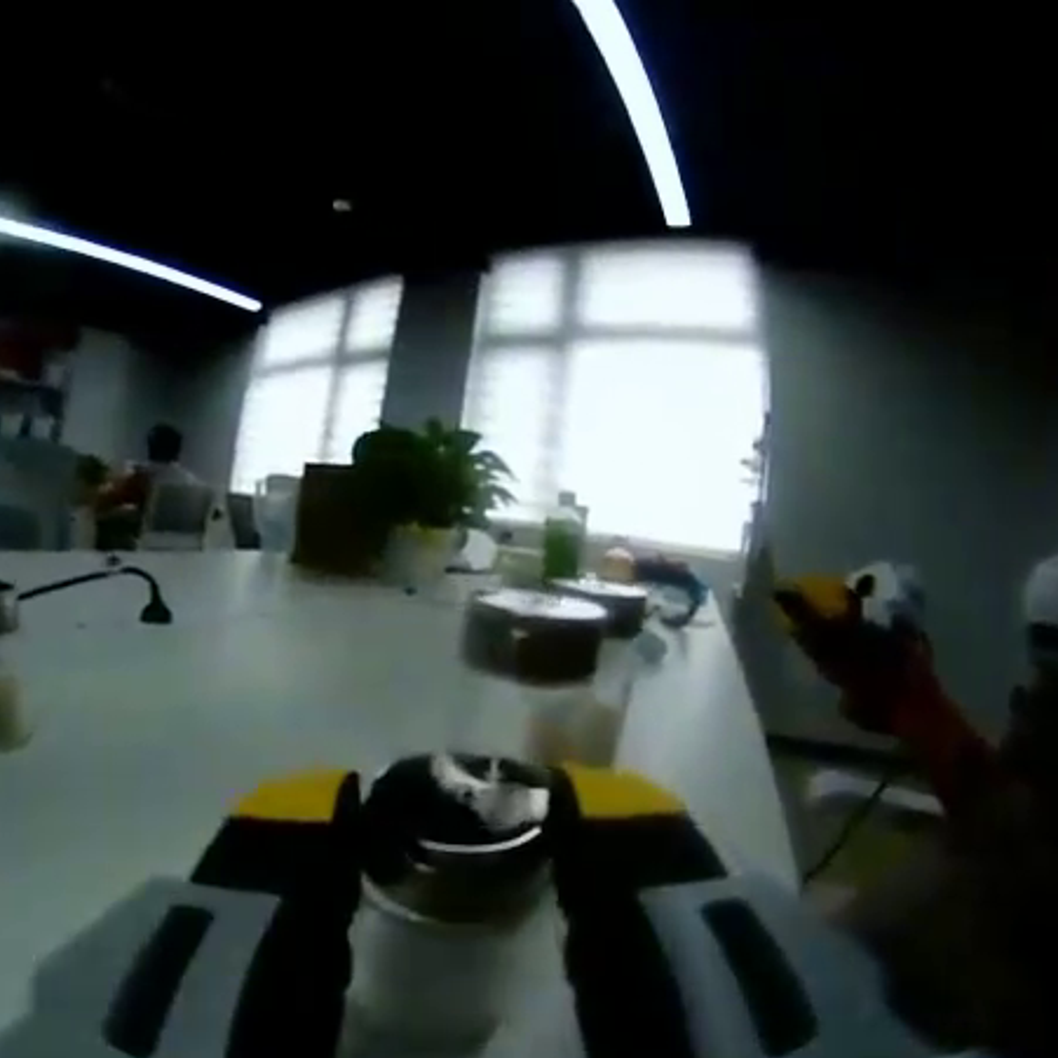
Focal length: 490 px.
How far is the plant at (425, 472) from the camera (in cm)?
111.8
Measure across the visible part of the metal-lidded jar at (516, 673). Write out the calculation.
True size ≈ 4.8 cm
Opposite edges: (460, 663), (589, 687)
Size in the image = sqrt((589 - 460)^2 + (687 - 663)^2) = 131 px
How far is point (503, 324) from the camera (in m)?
2.80
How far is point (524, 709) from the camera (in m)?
0.16
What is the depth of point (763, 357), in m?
2.02
